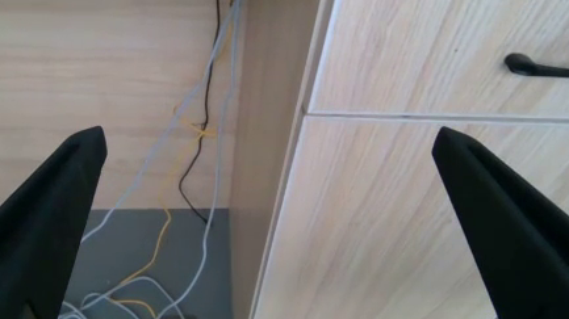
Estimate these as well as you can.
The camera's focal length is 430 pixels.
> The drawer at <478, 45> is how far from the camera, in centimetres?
38.6 cm
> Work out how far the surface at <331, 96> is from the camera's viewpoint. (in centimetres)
41.3 cm
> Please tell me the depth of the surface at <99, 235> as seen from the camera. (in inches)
43.4 in
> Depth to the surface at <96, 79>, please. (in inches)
33.9 in
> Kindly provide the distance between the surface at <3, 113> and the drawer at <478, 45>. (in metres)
0.931 m
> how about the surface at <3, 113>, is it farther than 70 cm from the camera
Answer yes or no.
Yes
